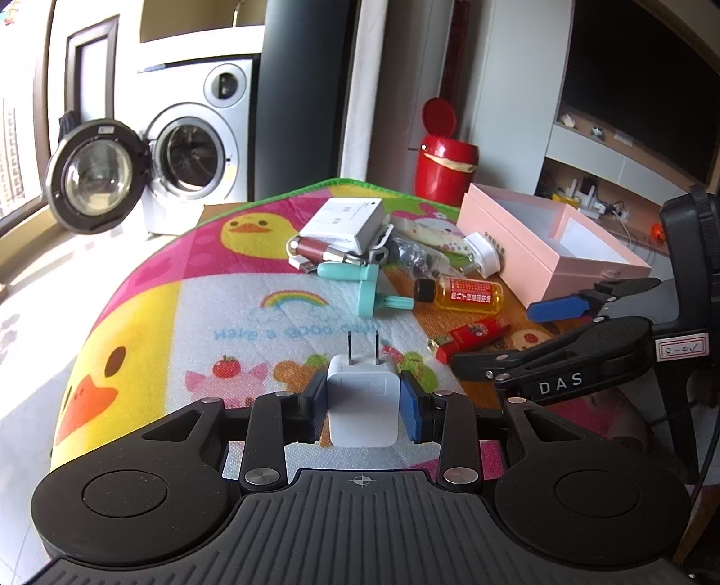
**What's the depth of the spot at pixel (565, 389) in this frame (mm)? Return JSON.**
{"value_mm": 142}

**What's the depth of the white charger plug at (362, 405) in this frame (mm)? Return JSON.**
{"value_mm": 132}

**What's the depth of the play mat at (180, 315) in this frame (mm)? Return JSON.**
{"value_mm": 239}

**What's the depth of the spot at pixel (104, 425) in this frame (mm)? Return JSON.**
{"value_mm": 155}

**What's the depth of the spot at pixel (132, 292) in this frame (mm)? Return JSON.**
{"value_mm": 272}

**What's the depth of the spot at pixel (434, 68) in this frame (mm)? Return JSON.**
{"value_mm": 1245}

